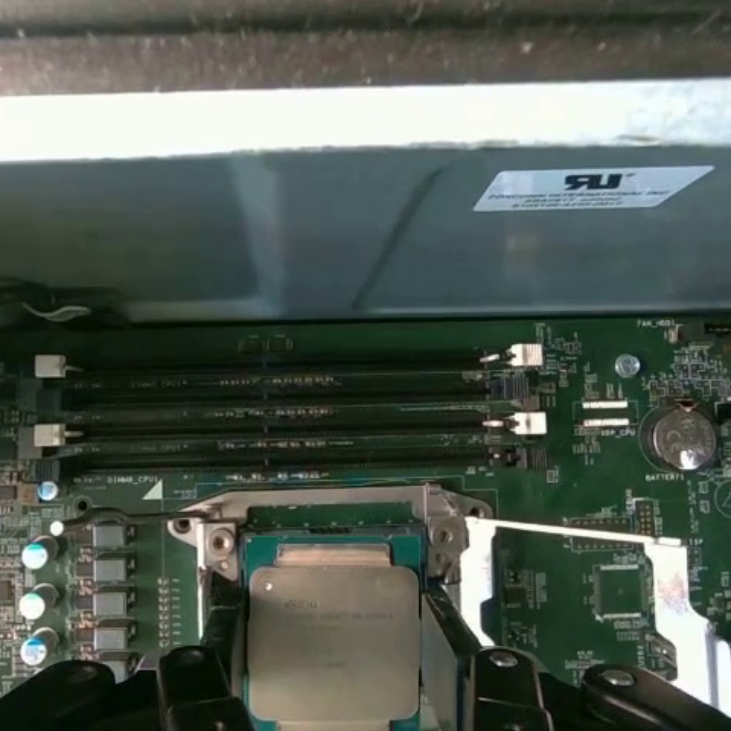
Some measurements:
**Question:** I'm about to grab the coin battery. How wide is it, in centimetres? Number only.
**Answer:** 2.2

**Question:** Could you work out the distance between the coin battery at column 681, row 439 and the cpu at column 331, row 631, in centimetres? Number only.
**Answer:** 12.8

